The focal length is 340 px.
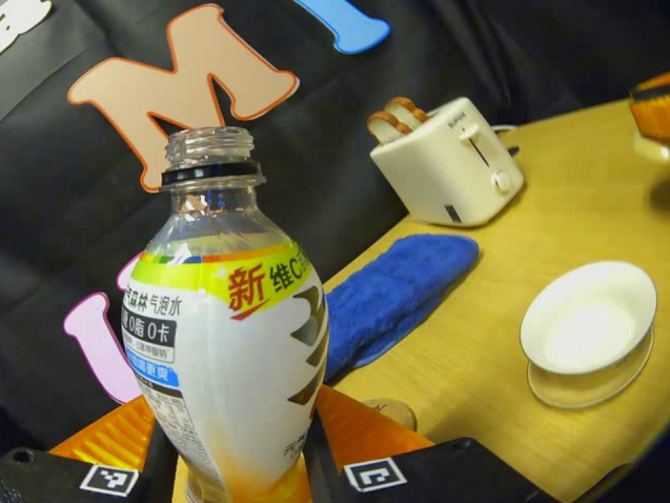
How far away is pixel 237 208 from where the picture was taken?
3.49 inches

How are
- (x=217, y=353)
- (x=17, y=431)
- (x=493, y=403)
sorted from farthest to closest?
(x=17, y=431)
(x=493, y=403)
(x=217, y=353)

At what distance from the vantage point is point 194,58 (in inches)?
20.90

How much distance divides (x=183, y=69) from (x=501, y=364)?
0.727 meters

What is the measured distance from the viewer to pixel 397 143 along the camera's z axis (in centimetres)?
53.1

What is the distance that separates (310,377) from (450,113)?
18.78 inches

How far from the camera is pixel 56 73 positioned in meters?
0.436

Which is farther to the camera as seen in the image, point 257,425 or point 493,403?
point 493,403

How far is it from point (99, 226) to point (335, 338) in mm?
529

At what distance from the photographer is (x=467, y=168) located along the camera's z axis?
0.458 m

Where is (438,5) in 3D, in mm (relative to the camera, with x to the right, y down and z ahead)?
(351, -725, 657)

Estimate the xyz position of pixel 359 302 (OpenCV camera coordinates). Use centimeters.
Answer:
(3.3, 7.3, 42.5)

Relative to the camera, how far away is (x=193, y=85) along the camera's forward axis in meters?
0.543

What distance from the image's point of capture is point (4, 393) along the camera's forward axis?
1.398ft

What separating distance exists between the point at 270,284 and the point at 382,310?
0.312m

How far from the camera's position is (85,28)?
1.426ft

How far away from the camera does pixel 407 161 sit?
53.9 cm

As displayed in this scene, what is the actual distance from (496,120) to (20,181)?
1177 mm

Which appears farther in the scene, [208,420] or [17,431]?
[17,431]

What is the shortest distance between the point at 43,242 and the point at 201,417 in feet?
2.386

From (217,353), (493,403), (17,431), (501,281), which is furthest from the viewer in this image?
(17,431)

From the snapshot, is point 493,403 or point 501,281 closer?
point 493,403

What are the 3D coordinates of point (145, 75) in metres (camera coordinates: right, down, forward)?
(-0.349, -0.401, 0.500)
